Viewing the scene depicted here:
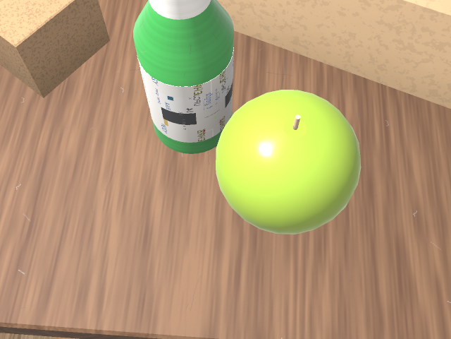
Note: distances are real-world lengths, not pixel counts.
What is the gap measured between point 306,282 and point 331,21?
164mm

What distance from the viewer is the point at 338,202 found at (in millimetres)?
265

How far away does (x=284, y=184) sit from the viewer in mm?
253

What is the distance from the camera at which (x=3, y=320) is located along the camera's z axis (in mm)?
287

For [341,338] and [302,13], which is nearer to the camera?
[341,338]

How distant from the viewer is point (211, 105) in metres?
0.291

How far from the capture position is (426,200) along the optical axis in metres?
0.320

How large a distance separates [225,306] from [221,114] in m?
0.111

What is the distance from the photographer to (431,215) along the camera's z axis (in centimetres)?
31.6

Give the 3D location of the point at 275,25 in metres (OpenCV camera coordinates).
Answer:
(0.034, -0.099, 0.356)

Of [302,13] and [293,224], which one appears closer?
[293,224]

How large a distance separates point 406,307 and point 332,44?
0.569ft

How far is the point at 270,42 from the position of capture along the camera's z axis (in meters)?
0.372

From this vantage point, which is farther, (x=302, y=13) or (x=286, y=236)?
(x=302, y=13)

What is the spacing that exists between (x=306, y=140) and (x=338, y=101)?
110 millimetres

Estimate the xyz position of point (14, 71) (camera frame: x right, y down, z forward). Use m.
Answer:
(-0.143, -0.066, 0.351)

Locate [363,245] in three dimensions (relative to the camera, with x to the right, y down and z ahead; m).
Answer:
(0.082, 0.045, 0.307)

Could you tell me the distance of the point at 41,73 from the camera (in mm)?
336

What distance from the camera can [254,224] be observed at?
28.1 cm

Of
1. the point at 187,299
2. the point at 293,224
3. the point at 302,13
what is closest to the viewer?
the point at 293,224

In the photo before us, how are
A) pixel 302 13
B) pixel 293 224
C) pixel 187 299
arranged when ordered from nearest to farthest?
pixel 293 224 → pixel 187 299 → pixel 302 13

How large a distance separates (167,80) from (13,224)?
134 mm

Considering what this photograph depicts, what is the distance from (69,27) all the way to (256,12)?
124 mm
